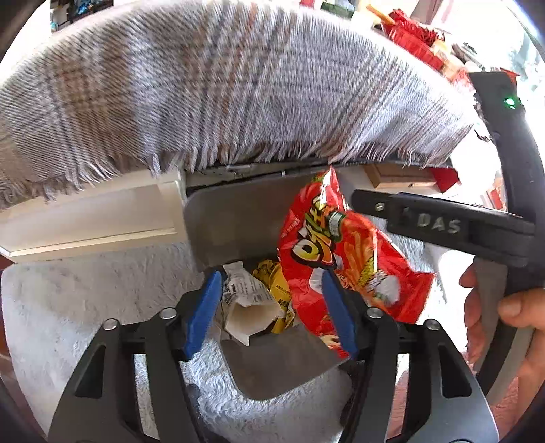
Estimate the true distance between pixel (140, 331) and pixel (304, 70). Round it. Looks like 0.17 m.
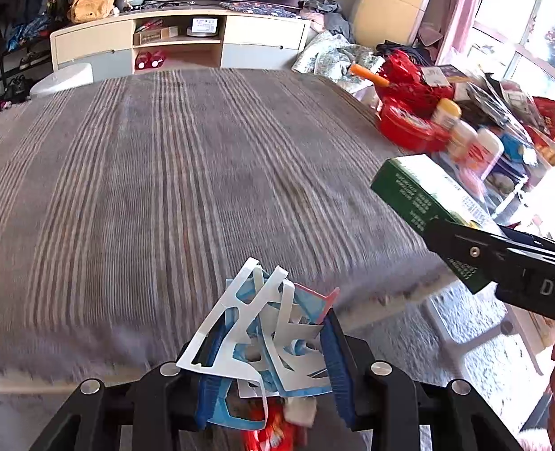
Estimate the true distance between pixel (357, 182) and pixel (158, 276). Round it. Looks like 0.25 m.
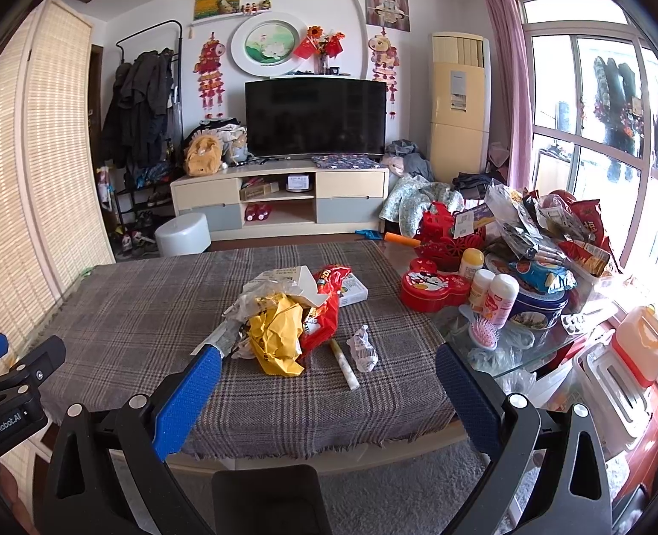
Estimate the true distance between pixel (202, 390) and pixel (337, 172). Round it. Looks like 1.62 m.
